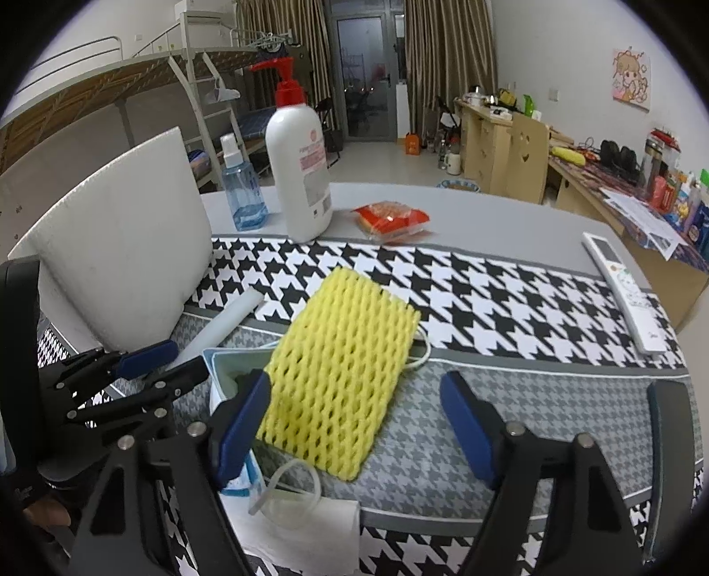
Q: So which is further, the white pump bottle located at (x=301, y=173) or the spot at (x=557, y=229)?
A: The spot at (x=557, y=229).
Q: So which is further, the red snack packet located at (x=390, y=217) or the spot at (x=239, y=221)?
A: The spot at (x=239, y=221).
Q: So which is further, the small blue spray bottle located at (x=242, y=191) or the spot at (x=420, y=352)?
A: The small blue spray bottle located at (x=242, y=191).
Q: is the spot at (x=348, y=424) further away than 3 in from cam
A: yes
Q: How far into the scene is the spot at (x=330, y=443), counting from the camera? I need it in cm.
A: Somewhere near 13.2 cm.
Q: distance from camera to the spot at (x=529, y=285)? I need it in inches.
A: Looks like 8.7 in.
